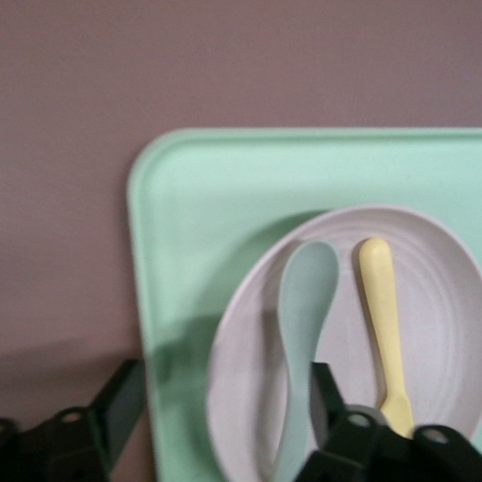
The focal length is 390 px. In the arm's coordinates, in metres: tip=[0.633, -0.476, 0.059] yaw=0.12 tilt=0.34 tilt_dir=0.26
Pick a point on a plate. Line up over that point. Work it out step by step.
Plate: at (447, 300)
Spot straight below the gripper: (207, 365)
Error right in the picture ≈ 0.163 m
Error up in the picture ≈ 0.020 m
Picture right, in the arm's axes = (cos(yaw), sin(yaw)) = (cos(0.12), sin(0.12)) = (0.993, 0.120)
Picture up, in the arm's axes = (-sin(yaw), cos(yaw)) = (-0.120, 0.993)
Move = error right × picture right + error up × picture up = 0.163 × (0.993, 0.120) + 0.020 × (-0.120, 0.993) = (0.159, 0.039) m
Goal = tip + move = (0.633, -0.476) + (0.159, 0.039) = (0.792, -0.437) m
Distance to move = √(0.159² + 0.039²) = 0.164 m
Lined up before moving (within 0.02 m)? 0.164 ≥ 0.02, so no
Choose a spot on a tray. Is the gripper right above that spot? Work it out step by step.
Tray: at (196, 201)
Spot straight below the gripper: (207, 365)
Error right in the picture ≈ -0.001 m
Error up in the picture ≈ 0.084 m
Picture right, in the arm's axes = (cos(yaw), sin(yaw)) = (cos(0.12), sin(0.12)) = (0.993, 0.120)
Picture up, in the arm's axes = (-sin(yaw), cos(yaw)) = (-0.120, 0.993)
Move = error right × picture right + error up × picture up = -0.001 × (0.993, 0.120) + 0.084 × (-0.120, 0.993) = (-0.011, 0.083) m
Goal = tip + move = (0.633, -0.476) + (-0.011, 0.083) = (0.622, -0.393) m
Distance to move = √((-0.011)² + 0.083²) = 0.084 m
Lined up (within 0.02 m)? 0.084 ≥ 0.02, so no
